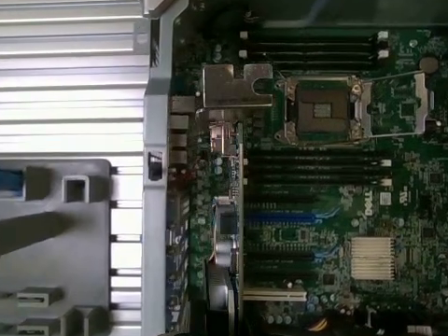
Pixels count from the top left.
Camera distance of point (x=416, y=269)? 406 millimetres
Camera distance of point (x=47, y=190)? 412 millimetres
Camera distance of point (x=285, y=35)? 411 millimetres
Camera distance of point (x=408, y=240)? 408 millimetres
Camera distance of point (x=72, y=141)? 422 millimetres
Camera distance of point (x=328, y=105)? 409 millimetres
